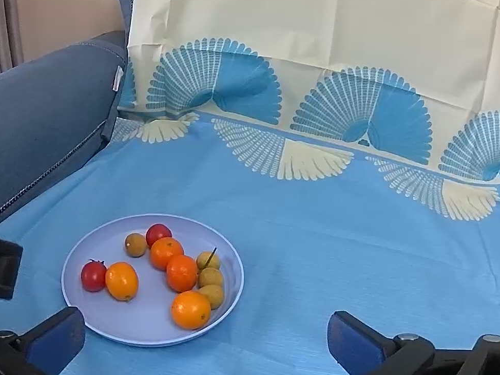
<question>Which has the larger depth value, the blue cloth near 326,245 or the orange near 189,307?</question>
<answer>blue cloth</answer>
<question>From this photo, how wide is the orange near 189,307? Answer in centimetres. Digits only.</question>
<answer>4</answer>
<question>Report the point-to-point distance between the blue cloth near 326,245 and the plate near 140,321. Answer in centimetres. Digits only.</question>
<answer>25</answer>
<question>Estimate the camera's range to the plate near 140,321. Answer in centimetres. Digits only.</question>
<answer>37</answer>
